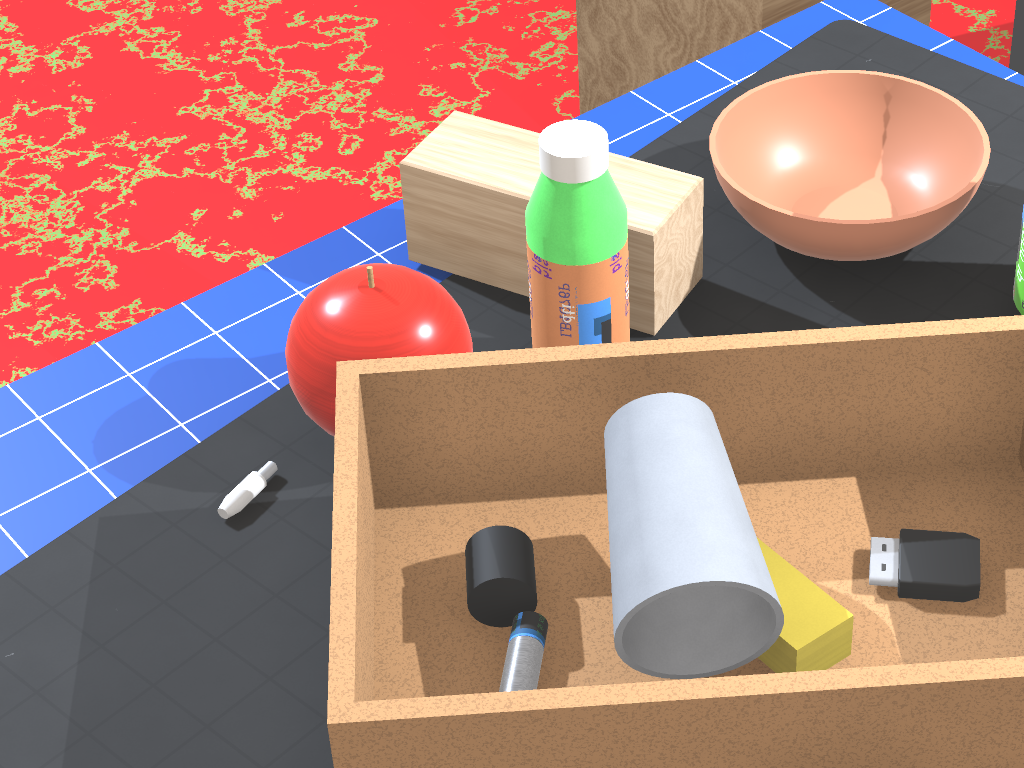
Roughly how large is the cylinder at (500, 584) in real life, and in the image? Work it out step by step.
Real size ≈ 4.1 cm
Edges: (498, 525), (503, 626)
Size in the image = √((503 - 498)² + (626 - 525)²) = 101 px
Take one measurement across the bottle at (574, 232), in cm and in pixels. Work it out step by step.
Real size ≈ 4.5 cm
Edges: (526, 235), (627, 229)
Size in the image = √((627 - 526)² + (235 - 229)²) = 101 px
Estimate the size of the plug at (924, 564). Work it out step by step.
Real size ≈ 4.4 cm
Edges: (870, 561), (979, 568)
Size in the image = √((979 - 870)² + (568 - 561)²) = 109 px
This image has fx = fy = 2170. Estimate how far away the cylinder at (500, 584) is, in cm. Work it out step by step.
Depth = focal length · real size / size in the image = 2170 · 4.1 / 101 = 88.1 cm
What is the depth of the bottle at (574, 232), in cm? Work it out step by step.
Depth = focal length · real size / size in the image = 2170 · 4.5 / 101 = 96.7 cm
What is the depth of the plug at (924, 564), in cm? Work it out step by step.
Depth = focal length · real size / size in the image = 2170 · 4.4 / 109 = 87.6 cm
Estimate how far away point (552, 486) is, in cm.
94.2
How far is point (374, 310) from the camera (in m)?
0.930
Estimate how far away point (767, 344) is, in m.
0.899
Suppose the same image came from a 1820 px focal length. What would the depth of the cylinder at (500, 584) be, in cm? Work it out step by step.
Depth = focal length · real size / size in the image = 1820 · 4.1 / 101 = 73.9 cm
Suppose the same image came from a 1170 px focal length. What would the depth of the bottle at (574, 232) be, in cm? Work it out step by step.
Depth = focal length · real size / size in the image = 1170 · 4.5 / 101 = 52.1 cm
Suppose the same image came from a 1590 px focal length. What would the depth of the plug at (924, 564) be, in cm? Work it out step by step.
Depth = focal length · real size / size in the image = 1590 · 4.4 / 109 = 64.2 cm
